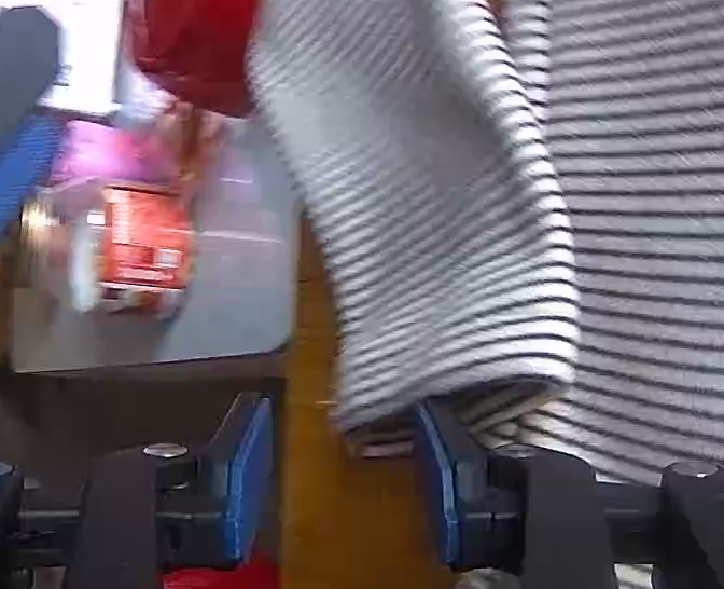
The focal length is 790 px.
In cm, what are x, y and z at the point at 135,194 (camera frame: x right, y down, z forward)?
(-18.6, -8.0, 64.2)

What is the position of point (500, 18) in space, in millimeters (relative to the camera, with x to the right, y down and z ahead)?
(34, -66, 184)

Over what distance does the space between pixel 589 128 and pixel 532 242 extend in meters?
0.027

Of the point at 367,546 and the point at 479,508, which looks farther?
the point at 367,546

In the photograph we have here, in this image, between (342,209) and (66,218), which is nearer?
(342,209)

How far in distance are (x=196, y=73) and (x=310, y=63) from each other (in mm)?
344

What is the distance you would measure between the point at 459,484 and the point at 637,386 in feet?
0.224

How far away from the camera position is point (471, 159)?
17.6 centimetres

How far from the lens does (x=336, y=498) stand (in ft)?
0.796

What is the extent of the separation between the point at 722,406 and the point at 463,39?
9.4 centimetres

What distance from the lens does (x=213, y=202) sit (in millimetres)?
638

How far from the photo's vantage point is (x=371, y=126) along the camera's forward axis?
0.676 ft

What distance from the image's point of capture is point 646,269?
152 mm

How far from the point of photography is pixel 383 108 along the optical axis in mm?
201

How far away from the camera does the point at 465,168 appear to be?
179mm

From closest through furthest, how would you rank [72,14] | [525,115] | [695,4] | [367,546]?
[695,4] < [525,115] < [367,546] < [72,14]

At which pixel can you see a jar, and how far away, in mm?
[130, 256], 629 mm

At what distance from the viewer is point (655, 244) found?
0.151 m
